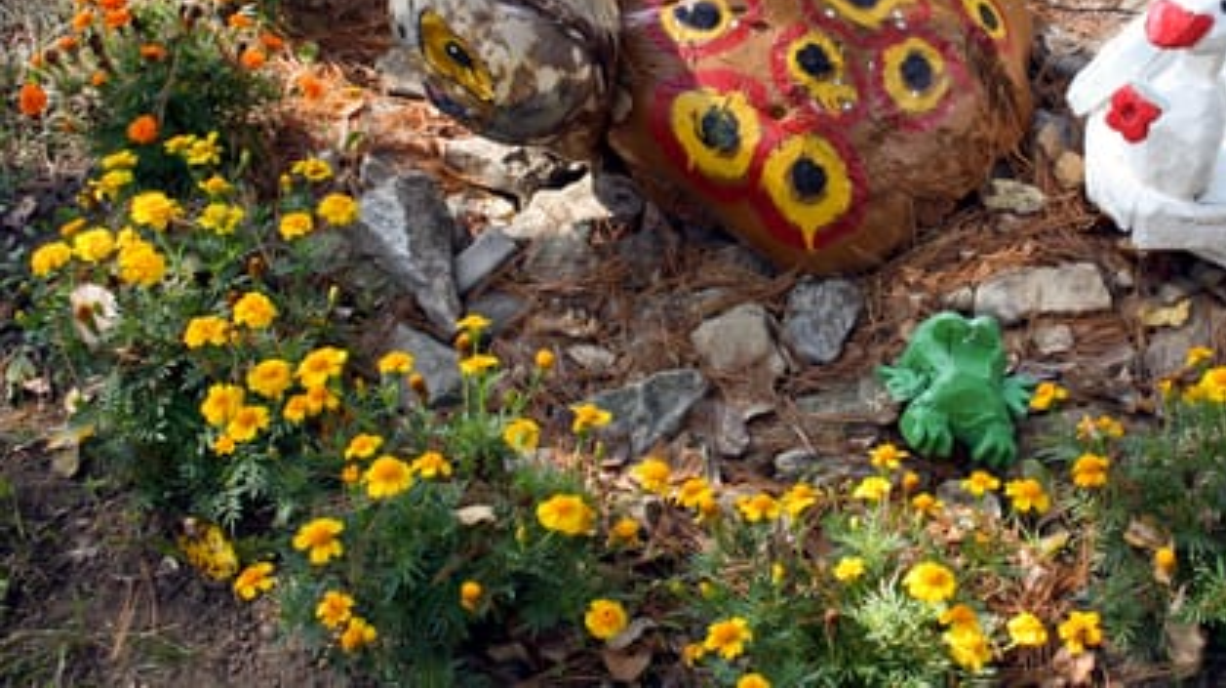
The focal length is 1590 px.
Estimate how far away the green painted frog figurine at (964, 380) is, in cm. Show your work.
Edges: (949, 311), (949, 458)
True span ≈ 28.0 cm
Span in pixels = 458 - 311 = 147 px
Distance from the camera = focal length × true span / span in pixels = 1590 × 28.0 / 147 = 302.9 cm
